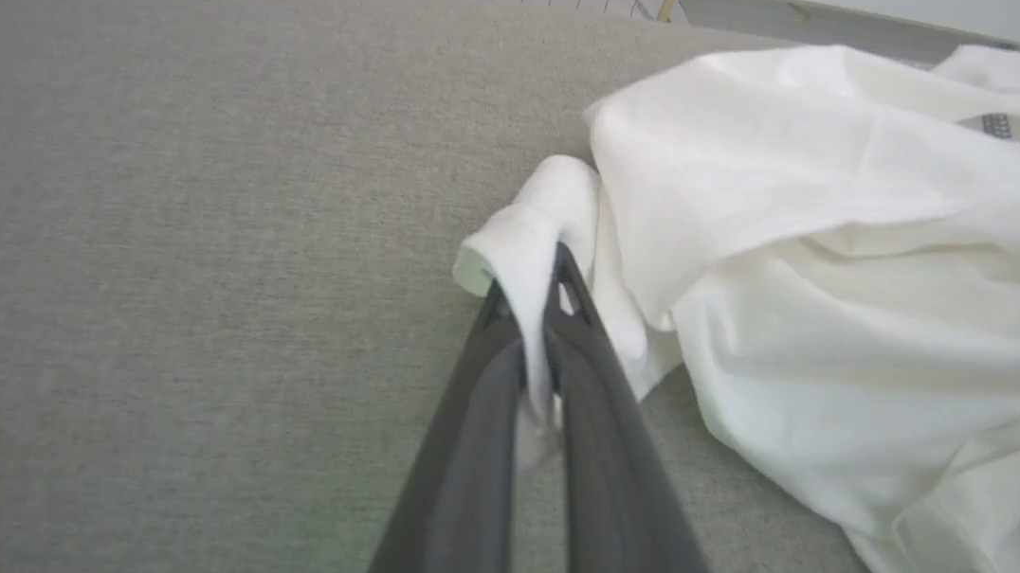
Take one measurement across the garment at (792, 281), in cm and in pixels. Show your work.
Real span ≈ 14.7 cm
Endpoints: (792, 49), (792, 493)
Span in pixels = 493 − 49 = 444 px
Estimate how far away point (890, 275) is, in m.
0.126
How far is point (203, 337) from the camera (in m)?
0.145
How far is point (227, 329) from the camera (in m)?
0.147
